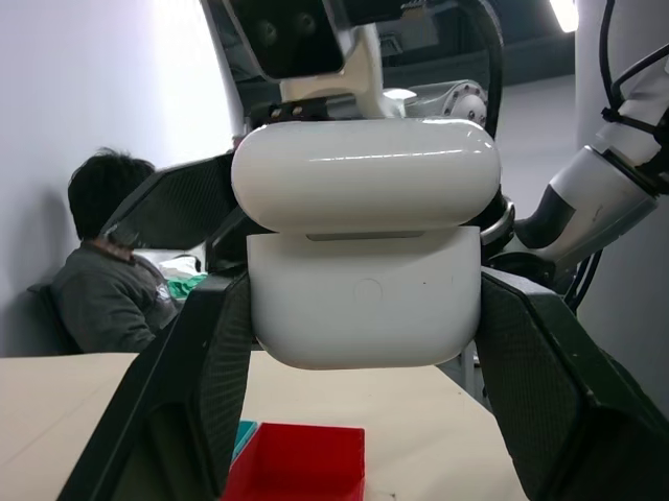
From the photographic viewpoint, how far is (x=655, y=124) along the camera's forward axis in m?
0.27

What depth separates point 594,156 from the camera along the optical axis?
0.29 meters

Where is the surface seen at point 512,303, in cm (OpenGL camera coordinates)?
(3.3, -0.9, -7.6)

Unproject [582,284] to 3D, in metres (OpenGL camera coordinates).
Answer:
(0.190, -0.022, -0.308)

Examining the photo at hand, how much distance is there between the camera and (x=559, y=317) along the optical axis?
0.07 meters

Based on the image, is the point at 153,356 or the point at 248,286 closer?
the point at 153,356

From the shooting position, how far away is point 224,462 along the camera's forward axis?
71 millimetres

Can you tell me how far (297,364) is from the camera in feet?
0.29

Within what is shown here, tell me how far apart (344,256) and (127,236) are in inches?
3.19

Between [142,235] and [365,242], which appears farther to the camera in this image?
[142,235]

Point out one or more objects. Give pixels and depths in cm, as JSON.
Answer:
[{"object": "person", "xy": [106, 278], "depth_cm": 86.7}]

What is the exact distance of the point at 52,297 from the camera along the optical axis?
2.814ft

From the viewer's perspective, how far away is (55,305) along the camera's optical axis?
85.2 centimetres

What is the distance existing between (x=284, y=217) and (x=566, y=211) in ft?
0.95

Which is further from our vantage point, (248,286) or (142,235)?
(142,235)

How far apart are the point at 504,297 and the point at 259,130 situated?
58 mm

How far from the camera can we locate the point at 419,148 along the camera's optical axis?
0.243 ft
